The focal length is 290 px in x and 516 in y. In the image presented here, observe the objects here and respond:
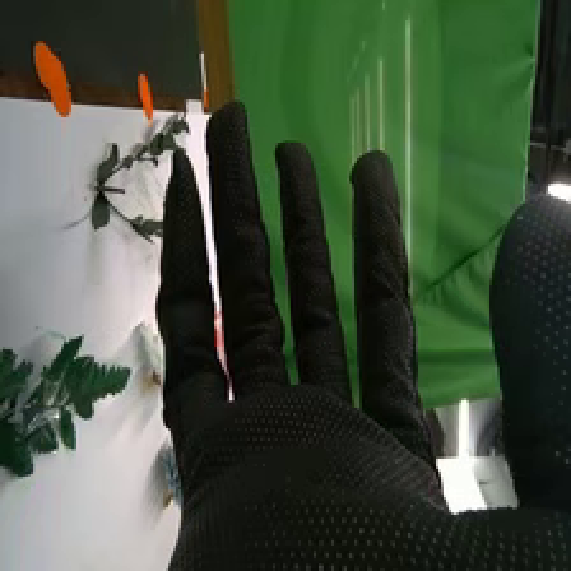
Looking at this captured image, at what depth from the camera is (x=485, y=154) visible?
124.4cm

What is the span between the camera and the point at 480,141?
1.243 m

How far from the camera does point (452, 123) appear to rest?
4.111 ft
